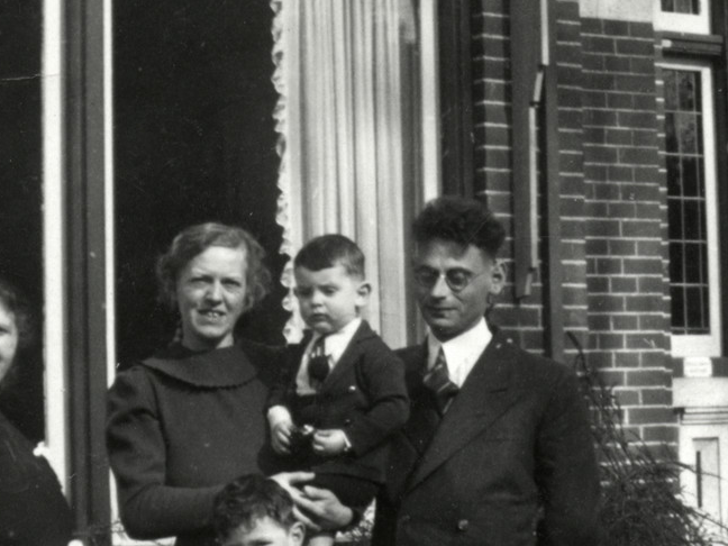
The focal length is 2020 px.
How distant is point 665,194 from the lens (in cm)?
862

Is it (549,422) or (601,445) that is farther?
(601,445)

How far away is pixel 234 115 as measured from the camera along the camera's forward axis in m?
7.55

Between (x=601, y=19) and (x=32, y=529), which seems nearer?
(x=32, y=529)

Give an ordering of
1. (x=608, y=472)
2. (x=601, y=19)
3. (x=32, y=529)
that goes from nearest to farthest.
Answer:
(x=32, y=529) < (x=608, y=472) < (x=601, y=19)

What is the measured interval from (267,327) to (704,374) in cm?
217

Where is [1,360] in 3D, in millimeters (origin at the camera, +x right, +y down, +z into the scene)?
(-840, 203, 4772)

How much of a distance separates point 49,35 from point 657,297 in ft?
9.07

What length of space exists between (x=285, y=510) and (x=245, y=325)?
2.92m

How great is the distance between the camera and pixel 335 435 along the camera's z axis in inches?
193

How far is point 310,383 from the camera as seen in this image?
5075 millimetres

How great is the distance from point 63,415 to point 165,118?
1.13 metres

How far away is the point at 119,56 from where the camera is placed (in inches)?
286

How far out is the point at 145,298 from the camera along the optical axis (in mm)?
7195

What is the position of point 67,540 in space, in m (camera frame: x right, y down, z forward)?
(-0.70, 0.63, 4.81)

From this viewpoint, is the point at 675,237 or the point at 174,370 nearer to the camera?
the point at 174,370

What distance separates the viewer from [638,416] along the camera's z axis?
8.22 m

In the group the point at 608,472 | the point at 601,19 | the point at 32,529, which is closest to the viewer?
the point at 32,529

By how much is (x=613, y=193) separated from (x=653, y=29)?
77 centimetres

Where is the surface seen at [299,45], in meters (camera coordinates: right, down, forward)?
(-0.24, -0.87, 7.76)

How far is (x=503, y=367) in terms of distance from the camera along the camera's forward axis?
16.2 ft

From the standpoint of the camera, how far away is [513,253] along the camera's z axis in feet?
25.8

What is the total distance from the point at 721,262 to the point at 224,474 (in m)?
4.47
